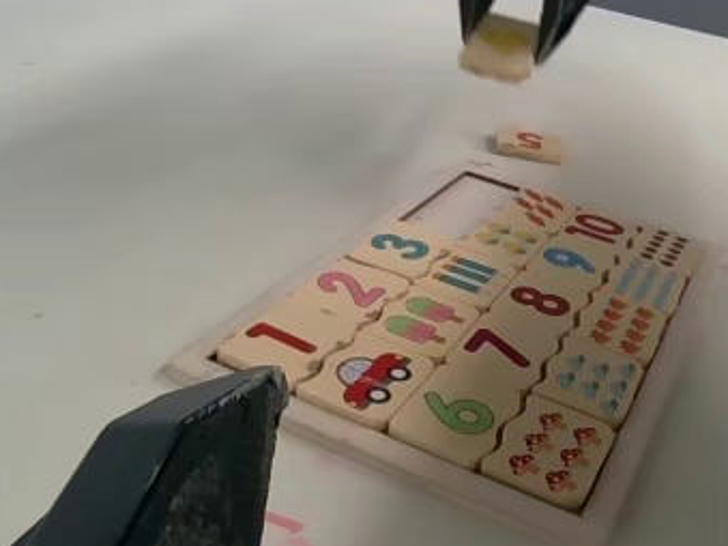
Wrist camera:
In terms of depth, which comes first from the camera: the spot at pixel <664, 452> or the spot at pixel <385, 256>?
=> the spot at pixel <664, 452>
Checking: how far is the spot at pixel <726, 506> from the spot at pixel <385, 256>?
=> 14.6 cm
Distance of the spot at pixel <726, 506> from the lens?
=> 21.8 cm
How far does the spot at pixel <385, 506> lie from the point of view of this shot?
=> 20.8 cm
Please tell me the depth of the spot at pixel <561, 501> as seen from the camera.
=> 21.0 cm
